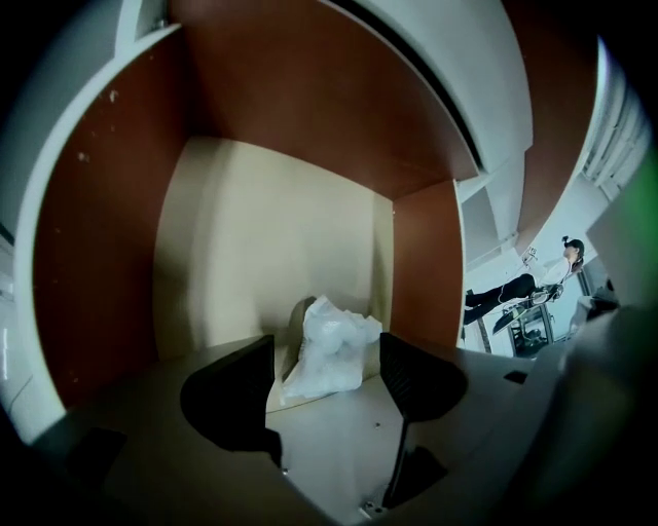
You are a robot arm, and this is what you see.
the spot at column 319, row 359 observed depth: 12 cm.
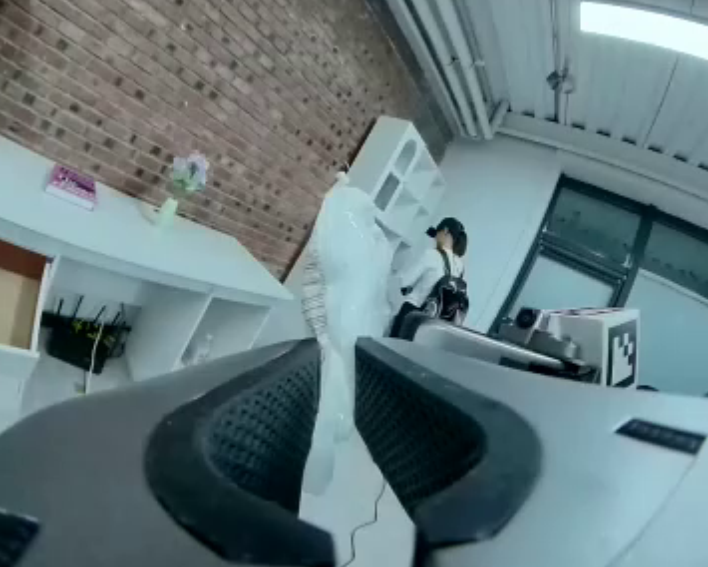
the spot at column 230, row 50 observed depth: 111 cm.
